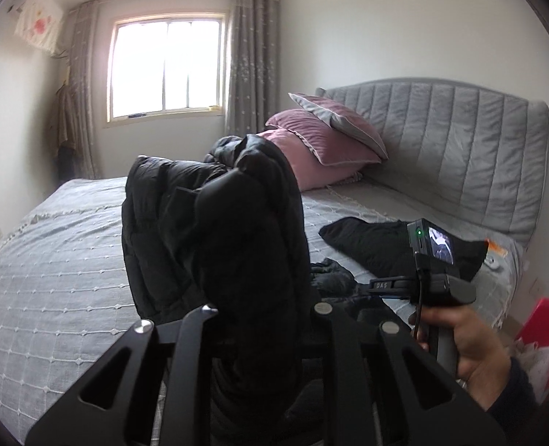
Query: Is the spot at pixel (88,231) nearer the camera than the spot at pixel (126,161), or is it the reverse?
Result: The spot at pixel (88,231)
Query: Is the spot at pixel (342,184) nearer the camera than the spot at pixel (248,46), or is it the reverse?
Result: The spot at pixel (342,184)
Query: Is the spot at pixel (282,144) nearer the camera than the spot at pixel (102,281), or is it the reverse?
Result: The spot at pixel (102,281)
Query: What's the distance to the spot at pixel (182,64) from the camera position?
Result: About 190.3 cm
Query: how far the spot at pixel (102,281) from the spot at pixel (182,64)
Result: About 252.2 cm
